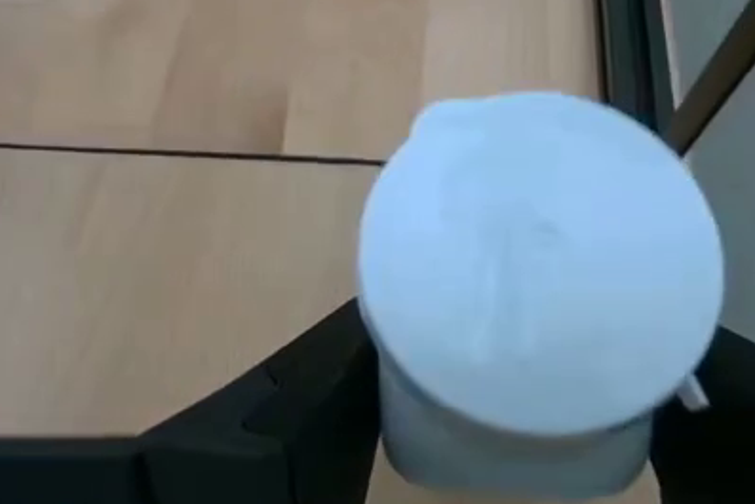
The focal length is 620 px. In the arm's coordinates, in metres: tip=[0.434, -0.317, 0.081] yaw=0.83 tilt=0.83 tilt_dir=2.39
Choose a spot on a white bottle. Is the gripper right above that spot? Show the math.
White bottle: pixel (539, 288)
Where the gripper would land: (502, 311)
Gap right in the image ≈ 0.000 m
Gap up in the image ≈ -0.010 m (measured parallel to the ground, though from here the point appears above the landing spot)
Image right, in the arm's axes = (cos(yaw), sin(yaw)) = (cos(0.83), sin(0.83)) = (0.675, 0.738)
Image up, in the arm's axes = (-sin(yaw), cos(yaw)) = (-0.738, 0.675)
Move = gap right × image right + gap up × image up = 0.000 × (0.675, 0.738) + (-0.010) × (-0.738, 0.675) = (0.007, -0.007) m
Target = tip + move = (0.434, -0.317) + (0.007, -0.007) = (0.441, -0.324) m
Distance to move = √(0.007² + (-0.007)²) = 0.010 m
Lined up (within 0.02 m)? 0.010 < 0.02, so yes
